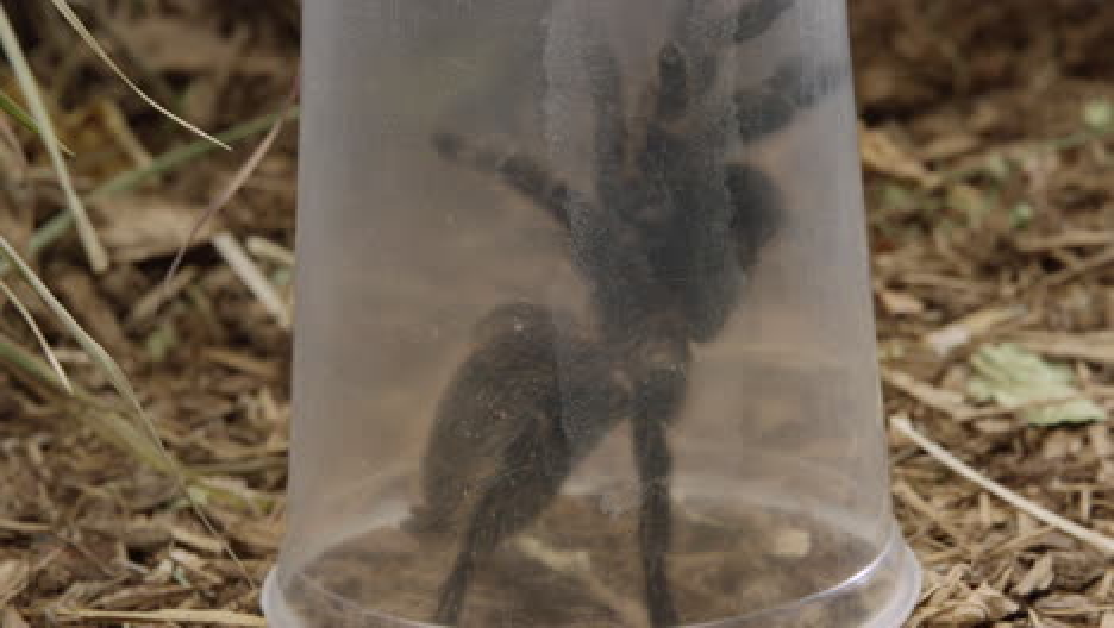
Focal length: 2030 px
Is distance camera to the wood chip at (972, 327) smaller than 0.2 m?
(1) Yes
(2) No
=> (2) No
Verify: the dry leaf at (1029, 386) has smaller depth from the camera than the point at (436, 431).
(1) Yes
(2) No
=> (2) No
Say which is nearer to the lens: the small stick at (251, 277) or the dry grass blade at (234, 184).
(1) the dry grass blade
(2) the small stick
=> (1) the dry grass blade
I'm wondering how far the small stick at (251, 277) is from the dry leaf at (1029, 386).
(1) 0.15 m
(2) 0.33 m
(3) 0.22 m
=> (1) 0.15 m
